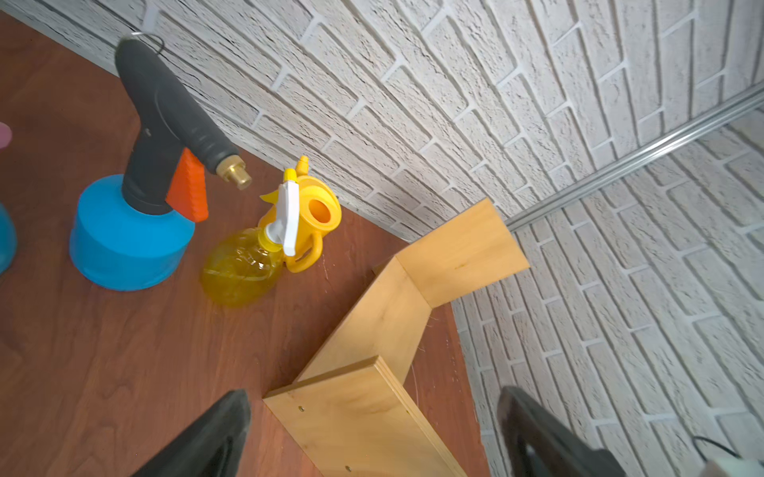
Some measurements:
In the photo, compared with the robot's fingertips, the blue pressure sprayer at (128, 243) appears higher.
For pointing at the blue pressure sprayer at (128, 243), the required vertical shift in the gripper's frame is down.
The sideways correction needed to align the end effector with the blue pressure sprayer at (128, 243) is 9.0 inches to the left.
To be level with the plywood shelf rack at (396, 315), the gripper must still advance 13.7 inches.
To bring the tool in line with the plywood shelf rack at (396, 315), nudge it right.
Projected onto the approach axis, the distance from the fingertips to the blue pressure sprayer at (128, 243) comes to 6.3 inches.
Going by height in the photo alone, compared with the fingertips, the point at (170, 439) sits lower.
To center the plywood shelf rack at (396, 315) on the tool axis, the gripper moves 1.6 inches to the right and 10.3 inches down.
